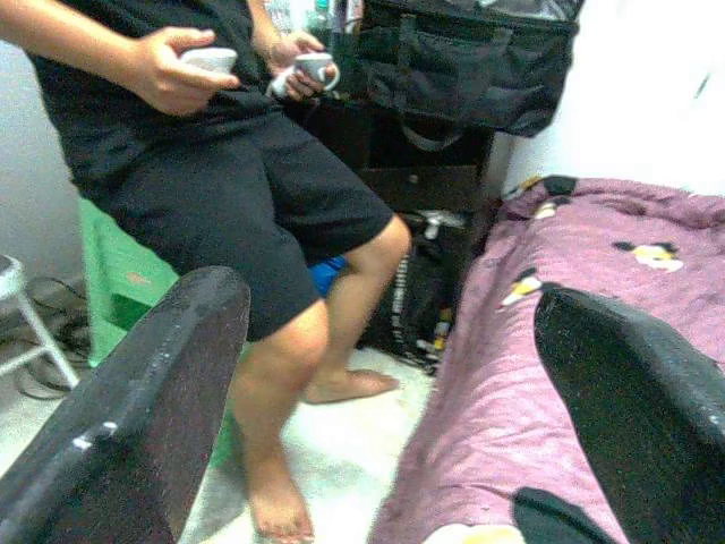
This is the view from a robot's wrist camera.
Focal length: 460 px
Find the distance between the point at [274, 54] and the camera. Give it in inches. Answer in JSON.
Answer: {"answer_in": 32.2}
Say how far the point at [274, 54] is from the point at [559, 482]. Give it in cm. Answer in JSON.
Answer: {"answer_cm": 78.6}
